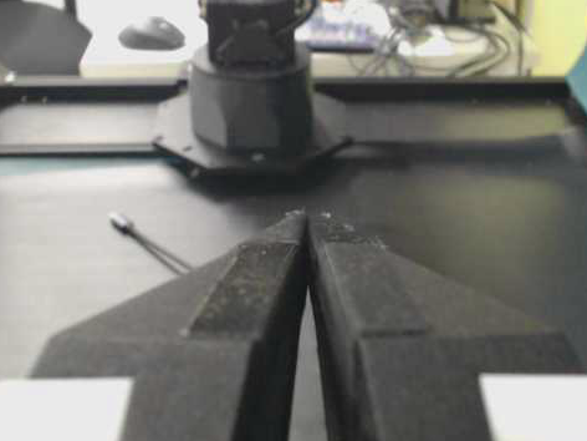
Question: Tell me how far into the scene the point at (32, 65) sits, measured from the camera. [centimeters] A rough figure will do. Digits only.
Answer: 155

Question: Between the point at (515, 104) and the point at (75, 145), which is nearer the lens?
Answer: point at (75, 145)

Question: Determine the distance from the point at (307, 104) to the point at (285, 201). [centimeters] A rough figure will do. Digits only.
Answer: 9

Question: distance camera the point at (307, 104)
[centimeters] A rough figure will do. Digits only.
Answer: 69

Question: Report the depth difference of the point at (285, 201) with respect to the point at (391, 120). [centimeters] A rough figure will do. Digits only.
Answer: -14

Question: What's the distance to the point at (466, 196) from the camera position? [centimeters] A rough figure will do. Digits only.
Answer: 72

